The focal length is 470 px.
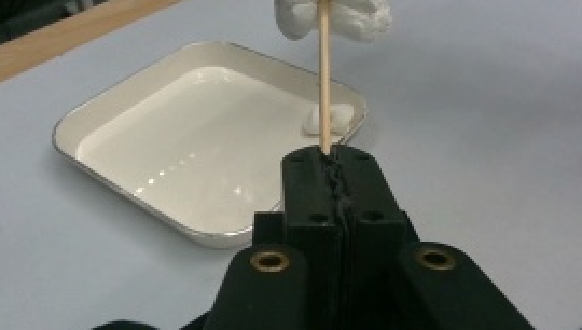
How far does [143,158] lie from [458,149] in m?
0.194

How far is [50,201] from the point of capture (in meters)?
0.259

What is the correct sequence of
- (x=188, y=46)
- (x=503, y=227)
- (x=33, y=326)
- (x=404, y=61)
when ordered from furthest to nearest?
(x=404, y=61), (x=188, y=46), (x=503, y=227), (x=33, y=326)

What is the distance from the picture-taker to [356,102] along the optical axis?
0.985ft

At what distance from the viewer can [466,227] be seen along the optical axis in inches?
9.77

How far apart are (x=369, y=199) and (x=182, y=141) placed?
0.228m

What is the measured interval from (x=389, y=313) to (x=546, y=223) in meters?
0.210

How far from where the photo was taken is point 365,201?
0.276 feet

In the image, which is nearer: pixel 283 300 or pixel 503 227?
pixel 283 300

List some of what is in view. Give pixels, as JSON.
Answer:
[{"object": "thin wooden skewer", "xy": [322, 74]}]

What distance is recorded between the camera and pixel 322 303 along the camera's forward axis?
0.257ft

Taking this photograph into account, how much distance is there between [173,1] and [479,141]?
35.0 centimetres

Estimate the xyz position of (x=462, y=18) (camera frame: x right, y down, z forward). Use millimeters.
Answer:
(155, -132, 427)

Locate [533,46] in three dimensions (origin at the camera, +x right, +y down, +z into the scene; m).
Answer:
(0.200, -0.098, 0.390)

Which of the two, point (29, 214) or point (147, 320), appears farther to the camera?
point (29, 214)

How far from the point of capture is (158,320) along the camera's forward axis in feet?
0.677

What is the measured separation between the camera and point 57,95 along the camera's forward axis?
1.093 feet

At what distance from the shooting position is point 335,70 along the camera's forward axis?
0.361 metres
